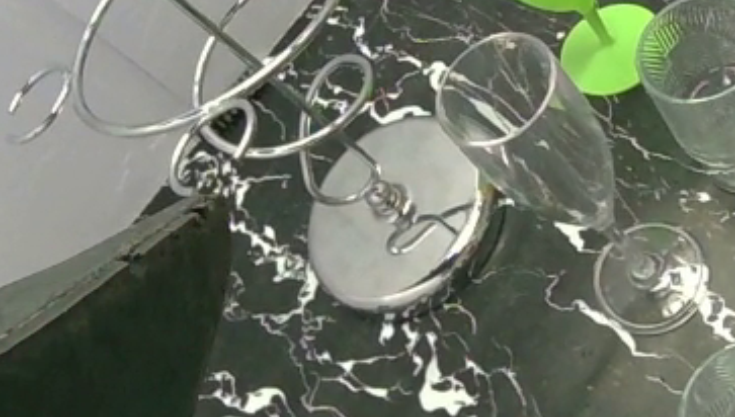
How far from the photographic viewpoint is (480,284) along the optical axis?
1.835ft

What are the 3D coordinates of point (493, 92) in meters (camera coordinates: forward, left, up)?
(0.363, -0.053, 0.049)

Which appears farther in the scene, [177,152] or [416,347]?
[177,152]

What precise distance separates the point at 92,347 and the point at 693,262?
0.43 m

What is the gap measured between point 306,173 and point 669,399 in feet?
0.99

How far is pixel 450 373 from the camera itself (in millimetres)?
546

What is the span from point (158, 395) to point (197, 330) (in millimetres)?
16

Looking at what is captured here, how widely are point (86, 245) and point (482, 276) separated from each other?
366 mm

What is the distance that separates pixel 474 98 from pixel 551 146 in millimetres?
41

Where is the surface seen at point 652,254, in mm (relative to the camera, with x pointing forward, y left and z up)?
(501, -168, -27)

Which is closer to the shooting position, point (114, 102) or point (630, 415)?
point (630, 415)

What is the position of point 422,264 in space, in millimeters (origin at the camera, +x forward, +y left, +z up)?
(569, -37, -35)

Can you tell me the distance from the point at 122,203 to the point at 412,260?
0.30 meters

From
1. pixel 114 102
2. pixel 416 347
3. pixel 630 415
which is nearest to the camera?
pixel 630 415

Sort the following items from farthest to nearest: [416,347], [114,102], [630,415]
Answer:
[114,102] → [416,347] → [630,415]

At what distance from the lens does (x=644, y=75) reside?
1.388 feet

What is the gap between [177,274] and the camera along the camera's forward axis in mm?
134

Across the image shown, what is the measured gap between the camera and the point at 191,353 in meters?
0.14

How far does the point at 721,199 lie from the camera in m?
0.49

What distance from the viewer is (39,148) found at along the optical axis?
27.91 inches

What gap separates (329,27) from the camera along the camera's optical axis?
0.75 metres

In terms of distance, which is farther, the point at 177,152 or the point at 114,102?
the point at 177,152

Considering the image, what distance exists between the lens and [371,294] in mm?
581
